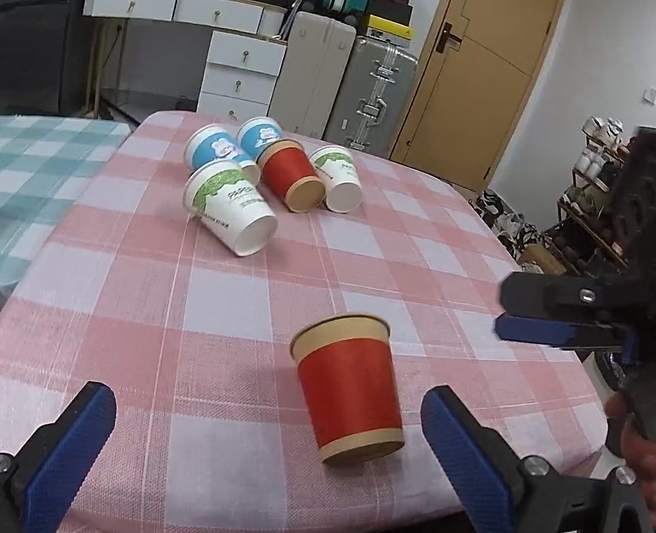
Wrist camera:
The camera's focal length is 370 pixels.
Which object, the spot at pixel (69, 51) or the spot at pixel (262, 350), has more distance to the camera?
Answer:
The spot at pixel (69, 51)
Give the pixel coordinates of a red cup. If something is missing from the image, reply "missing".
Answer:
(350, 389)
Judging from the image, how far is the spot at pixel (517, 261) from the spot at pixel (524, 27)?
Answer:
About 1797 millimeters
